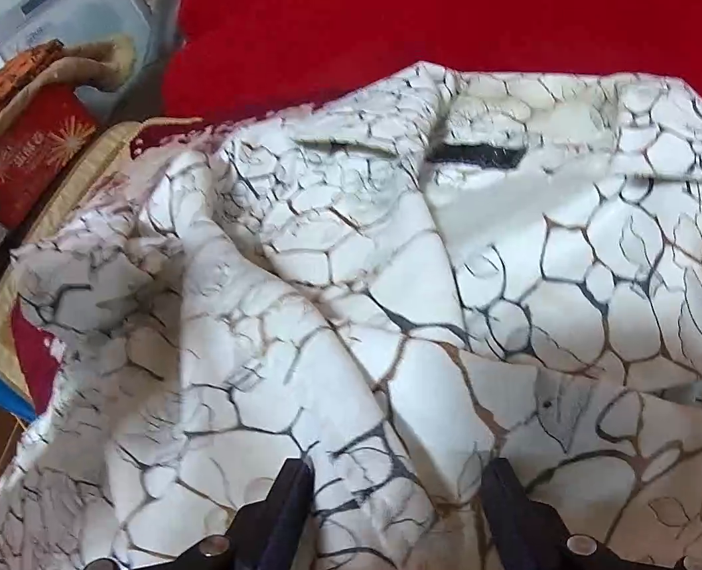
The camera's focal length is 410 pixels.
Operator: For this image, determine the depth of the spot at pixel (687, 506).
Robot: 6.9 centimeters.
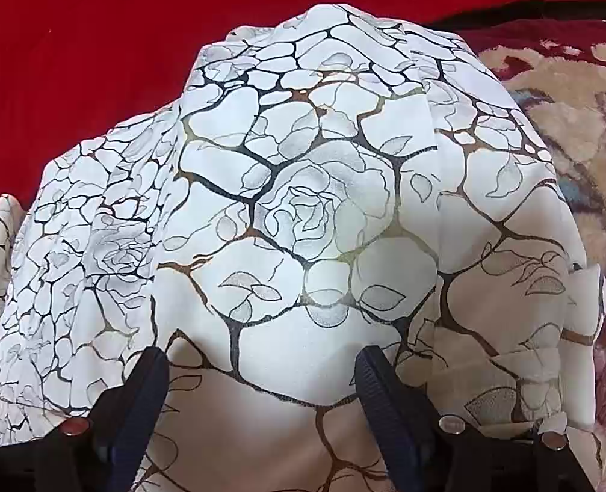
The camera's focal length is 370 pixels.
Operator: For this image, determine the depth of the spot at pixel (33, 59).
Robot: 47.1 centimeters.
